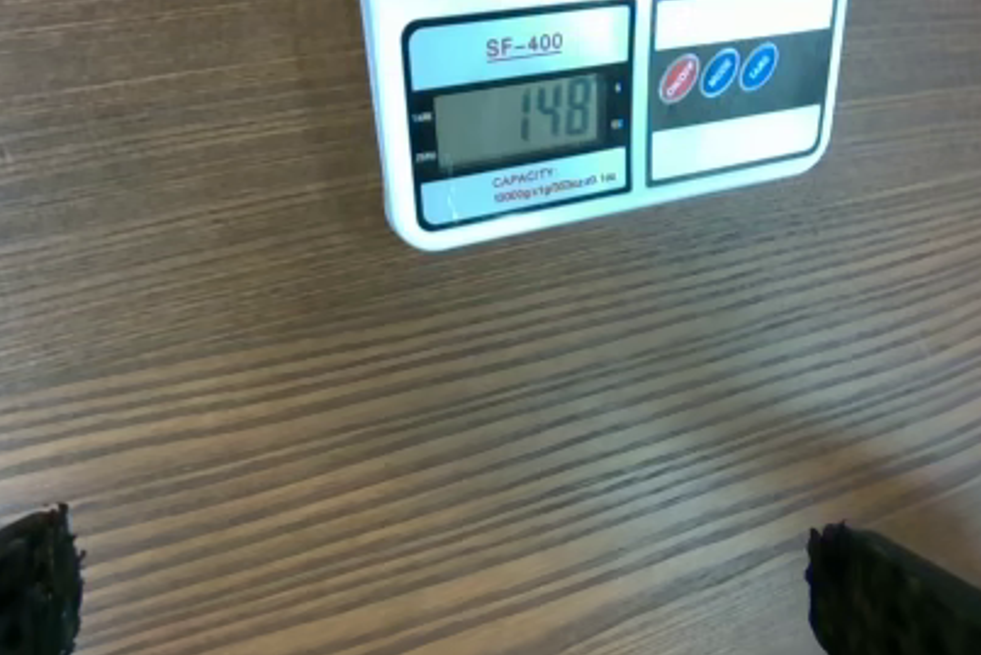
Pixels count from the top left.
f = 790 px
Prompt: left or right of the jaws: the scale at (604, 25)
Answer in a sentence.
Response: The scale at (604, 25) is positioned to the gripper's right.

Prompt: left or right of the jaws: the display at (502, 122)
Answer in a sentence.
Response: The display at (502, 122) is positioned to the gripper's right.

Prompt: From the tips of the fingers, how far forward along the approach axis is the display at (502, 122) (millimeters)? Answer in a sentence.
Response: In the pointing direction, the distance still to close between the jaws and the display at (502, 122) is 139 mm.

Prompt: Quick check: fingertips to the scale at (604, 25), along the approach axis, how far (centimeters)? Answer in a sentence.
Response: In the gripper's forward direction, the gap from the tips to the scale at (604, 25) measures 15.2 cm.

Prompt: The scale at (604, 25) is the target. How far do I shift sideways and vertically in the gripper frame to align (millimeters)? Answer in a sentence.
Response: To center the scale at (604, 25) on the tool axis, the gripper moves 38 mm to the right and 40 mm up.

